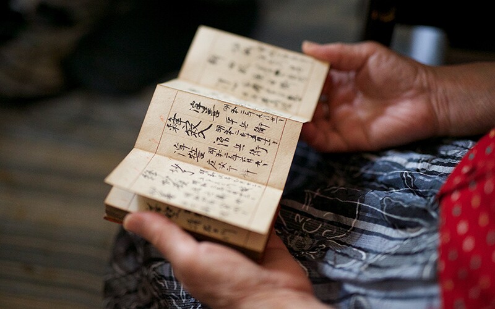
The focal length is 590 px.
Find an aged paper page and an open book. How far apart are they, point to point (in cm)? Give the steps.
Aged paper page: at (210, 157), depth: about 47.2 cm
Open book: at (220, 141), depth: about 47.1 cm
Difference across the image: about 1.6 cm
Depth difference = 47.2 - 47.1 = 0.1 cm
Total distance = sqrt(difference across the image^2 + depth difference^2) = sqrt(1.6^2 + 0.1^2) = 1.6 cm
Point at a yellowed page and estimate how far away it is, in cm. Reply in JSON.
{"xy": [198, 190], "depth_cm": 44.6}
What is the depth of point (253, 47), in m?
0.59
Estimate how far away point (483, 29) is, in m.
0.64
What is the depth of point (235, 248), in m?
0.45
